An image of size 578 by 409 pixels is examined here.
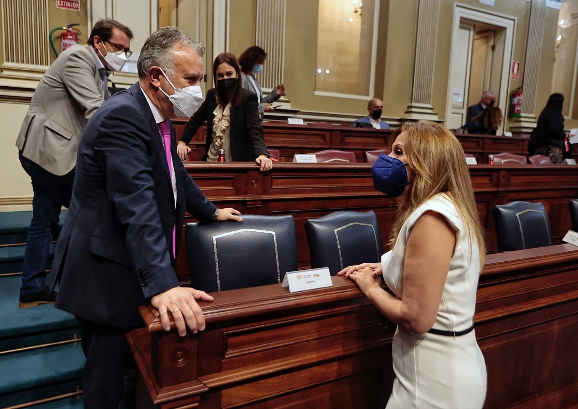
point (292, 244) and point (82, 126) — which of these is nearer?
point (292, 244)

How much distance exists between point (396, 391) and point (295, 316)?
315 millimetres

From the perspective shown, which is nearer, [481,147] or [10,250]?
[10,250]

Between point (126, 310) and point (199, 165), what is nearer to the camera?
point (126, 310)

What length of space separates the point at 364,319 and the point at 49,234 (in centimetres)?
177

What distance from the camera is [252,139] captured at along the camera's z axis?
2625mm

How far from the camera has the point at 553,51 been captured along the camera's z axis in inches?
331

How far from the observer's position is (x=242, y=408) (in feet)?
3.44

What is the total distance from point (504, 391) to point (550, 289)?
1.31 ft

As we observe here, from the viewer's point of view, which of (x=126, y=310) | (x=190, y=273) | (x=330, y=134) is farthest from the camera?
(x=330, y=134)

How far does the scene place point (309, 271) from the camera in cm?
117

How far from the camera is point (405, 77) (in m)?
7.02

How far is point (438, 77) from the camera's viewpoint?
7.42m

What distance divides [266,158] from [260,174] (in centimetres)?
10

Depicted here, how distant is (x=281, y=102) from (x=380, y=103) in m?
1.38

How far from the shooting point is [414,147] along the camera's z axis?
106cm

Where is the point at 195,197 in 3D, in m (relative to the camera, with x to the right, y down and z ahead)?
(-0.33, -0.02, 1.53)

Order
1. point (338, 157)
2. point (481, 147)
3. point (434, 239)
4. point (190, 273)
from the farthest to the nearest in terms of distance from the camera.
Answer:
point (481, 147)
point (338, 157)
point (190, 273)
point (434, 239)

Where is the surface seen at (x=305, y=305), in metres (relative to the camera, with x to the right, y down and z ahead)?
(0.04, 0.25, 1.08)

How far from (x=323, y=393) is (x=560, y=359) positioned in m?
1.05

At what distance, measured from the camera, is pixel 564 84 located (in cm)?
931

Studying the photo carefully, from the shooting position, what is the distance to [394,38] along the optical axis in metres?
6.81

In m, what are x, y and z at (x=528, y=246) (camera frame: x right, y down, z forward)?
(1.35, 0.24, 2.44)
